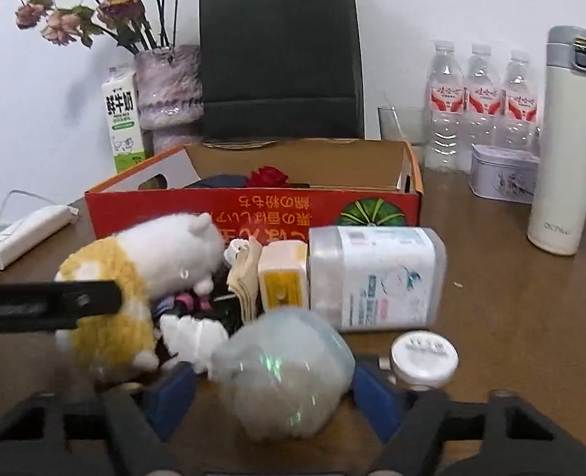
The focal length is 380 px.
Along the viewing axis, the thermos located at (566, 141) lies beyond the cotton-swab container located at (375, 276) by 6.6 centimetres.
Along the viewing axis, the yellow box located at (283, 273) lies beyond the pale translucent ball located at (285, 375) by 10.3 centimetres.
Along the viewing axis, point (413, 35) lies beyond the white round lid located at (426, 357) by 34.4 centimetres.
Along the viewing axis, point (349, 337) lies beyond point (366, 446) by 7.7 centimetres.
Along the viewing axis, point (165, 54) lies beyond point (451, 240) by 19.9 centimetres.
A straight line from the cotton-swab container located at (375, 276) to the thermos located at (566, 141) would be 25.0 centimetres long.
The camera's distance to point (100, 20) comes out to 54.4 centimetres.
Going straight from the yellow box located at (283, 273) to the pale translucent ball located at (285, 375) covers 10.8 centimetres.
